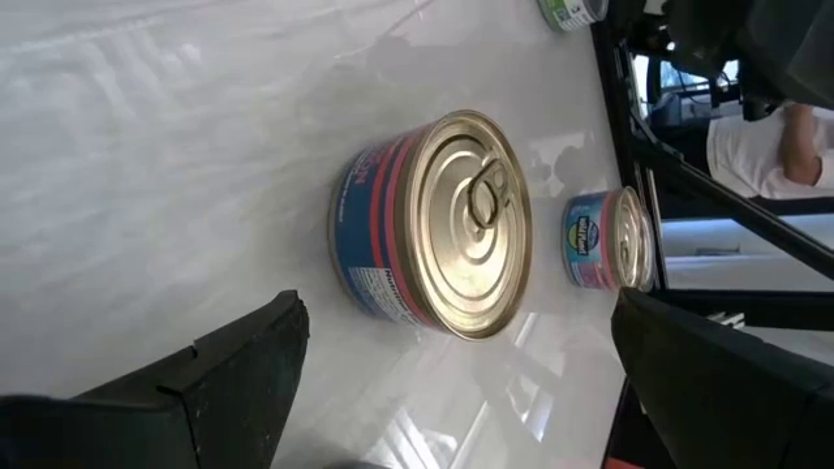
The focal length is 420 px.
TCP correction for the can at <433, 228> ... Left by 0.2 in and up by 0.4 in
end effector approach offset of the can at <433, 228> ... 1.5 in
